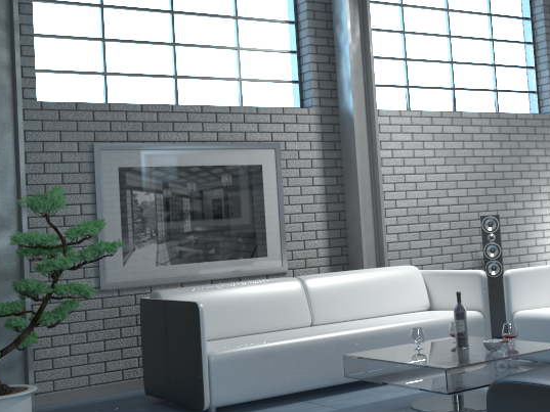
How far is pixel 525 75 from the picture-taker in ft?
29.0

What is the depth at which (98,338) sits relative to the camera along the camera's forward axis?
634 cm

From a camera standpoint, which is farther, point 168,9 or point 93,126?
point 168,9

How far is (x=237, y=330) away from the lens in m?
5.93

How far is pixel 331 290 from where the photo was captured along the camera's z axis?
6.38 m

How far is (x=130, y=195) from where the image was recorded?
648cm

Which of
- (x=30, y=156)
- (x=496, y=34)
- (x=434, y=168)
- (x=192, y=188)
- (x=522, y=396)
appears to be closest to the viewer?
(x=522, y=396)

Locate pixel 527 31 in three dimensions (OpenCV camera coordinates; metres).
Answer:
(2.54, -1.76, 8.91)

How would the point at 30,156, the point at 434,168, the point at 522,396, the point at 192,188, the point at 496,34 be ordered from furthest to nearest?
the point at 496,34 > the point at 434,168 > the point at 192,188 > the point at 30,156 > the point at 522,396

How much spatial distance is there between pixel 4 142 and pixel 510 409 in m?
3.62

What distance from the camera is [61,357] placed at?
20.4ft

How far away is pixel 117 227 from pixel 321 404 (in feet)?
6.54

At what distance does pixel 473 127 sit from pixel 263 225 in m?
2.40

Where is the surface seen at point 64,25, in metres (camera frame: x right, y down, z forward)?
(-1.49, -1.29, 6.53)

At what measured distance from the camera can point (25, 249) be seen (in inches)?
200

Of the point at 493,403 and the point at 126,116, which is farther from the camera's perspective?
the point at 126,116

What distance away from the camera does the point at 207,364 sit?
521cm

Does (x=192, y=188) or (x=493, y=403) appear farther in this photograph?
(x=192, y=188)

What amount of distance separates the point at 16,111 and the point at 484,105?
453cm

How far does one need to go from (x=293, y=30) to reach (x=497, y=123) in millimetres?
2220

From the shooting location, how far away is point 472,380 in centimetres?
453

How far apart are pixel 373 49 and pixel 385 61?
0.16m

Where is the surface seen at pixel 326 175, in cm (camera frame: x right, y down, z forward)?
(42, -25, 734)
